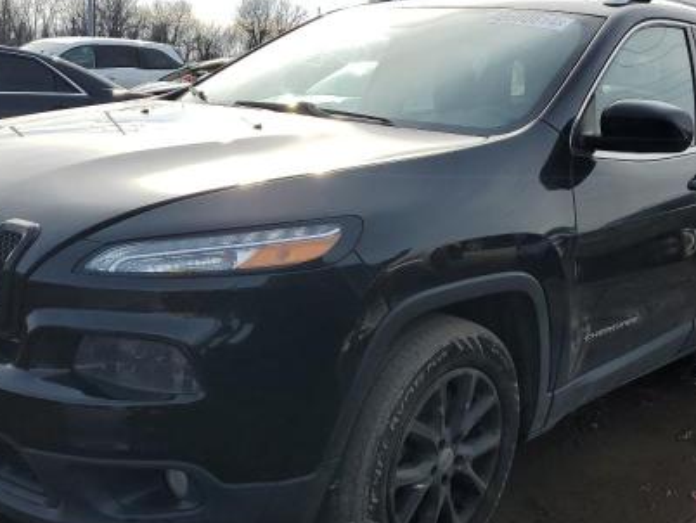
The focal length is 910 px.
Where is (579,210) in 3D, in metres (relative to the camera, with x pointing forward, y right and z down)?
(2.81, 0.71, -0.15)

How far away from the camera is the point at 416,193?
233 cm

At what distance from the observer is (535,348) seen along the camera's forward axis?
276 cm

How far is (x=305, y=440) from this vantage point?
208 centimetres

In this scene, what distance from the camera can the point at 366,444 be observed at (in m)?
2.24

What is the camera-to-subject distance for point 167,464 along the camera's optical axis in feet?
6.45

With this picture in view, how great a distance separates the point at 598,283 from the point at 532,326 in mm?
347

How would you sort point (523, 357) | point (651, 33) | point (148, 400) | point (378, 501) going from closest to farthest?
point (148, 400), point (378, 501), point (523, 357), point (651, 33)

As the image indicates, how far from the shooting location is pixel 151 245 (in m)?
1.98

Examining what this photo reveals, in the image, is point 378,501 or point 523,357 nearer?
point 378,501

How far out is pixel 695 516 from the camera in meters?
3.28

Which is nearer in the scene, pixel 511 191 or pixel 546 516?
pixel 511 191

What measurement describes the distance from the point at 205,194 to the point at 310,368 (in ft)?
1.51

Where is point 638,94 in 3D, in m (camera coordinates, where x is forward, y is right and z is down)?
(3.37, 1.05, -0.60)

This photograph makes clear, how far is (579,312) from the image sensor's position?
113 inches

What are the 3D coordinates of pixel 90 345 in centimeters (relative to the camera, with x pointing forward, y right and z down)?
(196, -56, 18)

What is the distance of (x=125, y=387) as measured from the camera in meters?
1.95

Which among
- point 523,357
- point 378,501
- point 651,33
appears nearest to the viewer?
point 378,501

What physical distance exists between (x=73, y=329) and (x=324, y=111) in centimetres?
142

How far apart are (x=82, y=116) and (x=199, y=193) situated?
3.75 ft

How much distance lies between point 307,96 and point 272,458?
5.41 ft

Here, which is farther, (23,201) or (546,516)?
(546,516)

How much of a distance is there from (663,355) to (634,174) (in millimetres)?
891
